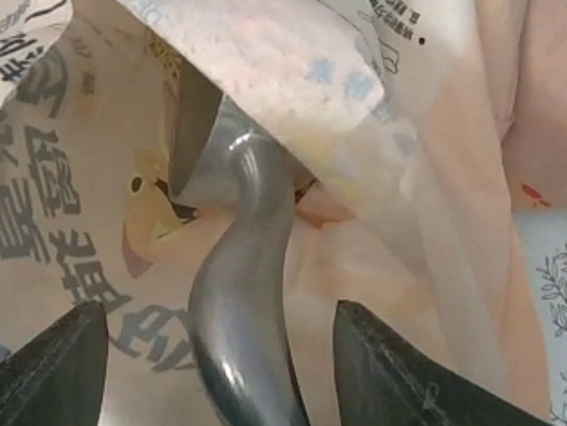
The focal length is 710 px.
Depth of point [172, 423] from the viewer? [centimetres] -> around 15.8cm
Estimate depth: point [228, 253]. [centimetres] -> around 14.2cm
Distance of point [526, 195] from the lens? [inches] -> around 8.8in
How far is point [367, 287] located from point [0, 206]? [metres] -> around 0.091m
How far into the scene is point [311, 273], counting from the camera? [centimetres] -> around 18.6cm
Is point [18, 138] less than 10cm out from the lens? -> no
